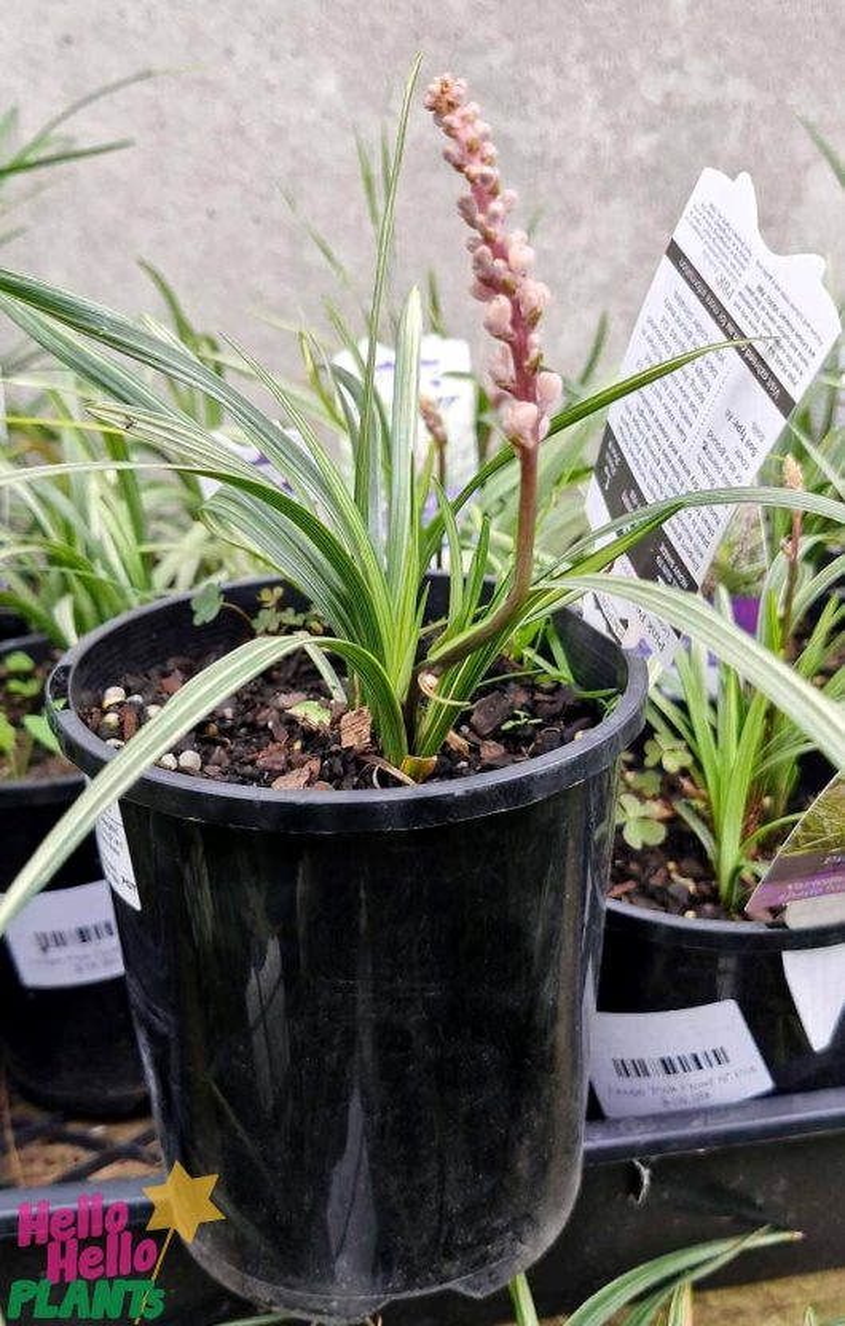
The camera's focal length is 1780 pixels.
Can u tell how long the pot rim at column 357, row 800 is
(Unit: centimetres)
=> 13.6 cm
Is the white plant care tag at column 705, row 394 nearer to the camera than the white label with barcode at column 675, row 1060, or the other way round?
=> the white plant care tag
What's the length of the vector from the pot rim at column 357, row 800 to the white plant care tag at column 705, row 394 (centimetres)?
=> 15.5 cm
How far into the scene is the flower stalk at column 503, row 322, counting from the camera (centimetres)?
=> 37.7 cm
